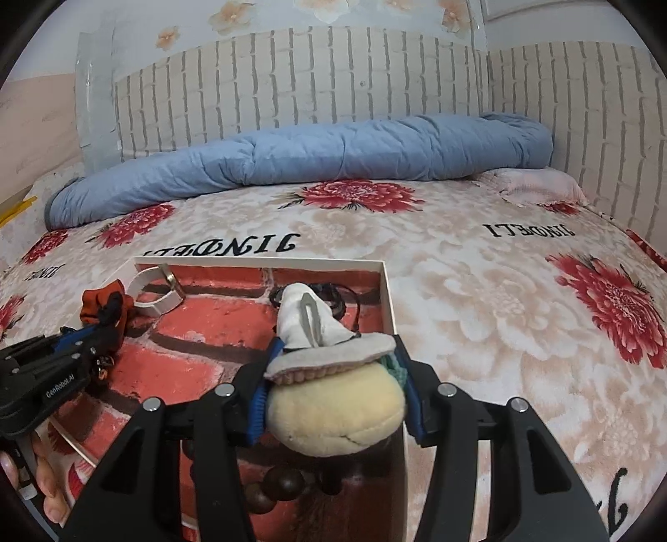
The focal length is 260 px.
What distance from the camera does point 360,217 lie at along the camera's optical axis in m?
0.389

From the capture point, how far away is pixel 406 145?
622 mm

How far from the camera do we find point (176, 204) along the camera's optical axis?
23.40 inches

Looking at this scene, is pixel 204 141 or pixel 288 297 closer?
pixel 288 297

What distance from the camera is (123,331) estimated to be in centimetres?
18.3

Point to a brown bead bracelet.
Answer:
(284,484)

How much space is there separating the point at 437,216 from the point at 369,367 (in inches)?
16.00

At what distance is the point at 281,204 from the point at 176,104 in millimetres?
892

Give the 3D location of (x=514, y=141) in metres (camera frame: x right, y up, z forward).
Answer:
(0.543, 0.397, 0.558)

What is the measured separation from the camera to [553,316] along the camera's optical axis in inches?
7.82

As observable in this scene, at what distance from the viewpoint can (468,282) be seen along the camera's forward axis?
257 mm

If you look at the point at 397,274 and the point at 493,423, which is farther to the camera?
the point at 397,274

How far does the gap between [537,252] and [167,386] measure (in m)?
0.500

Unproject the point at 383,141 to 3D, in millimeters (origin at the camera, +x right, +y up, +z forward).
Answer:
(135, 364, 633)

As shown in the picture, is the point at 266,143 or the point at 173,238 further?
the point at 266,143

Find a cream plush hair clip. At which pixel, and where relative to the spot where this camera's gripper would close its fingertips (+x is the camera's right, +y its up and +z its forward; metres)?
(334, 409), offset (-0.001, -0.005, -0.057)

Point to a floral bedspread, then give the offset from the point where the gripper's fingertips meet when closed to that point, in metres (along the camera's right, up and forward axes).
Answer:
(480, 317), offset (0.134, -0.004, 0.081)

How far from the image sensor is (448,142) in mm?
608

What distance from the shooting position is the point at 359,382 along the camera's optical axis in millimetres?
79

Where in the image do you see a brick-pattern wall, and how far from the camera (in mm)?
[292,71], 806 mm

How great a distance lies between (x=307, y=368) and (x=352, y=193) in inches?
20.24
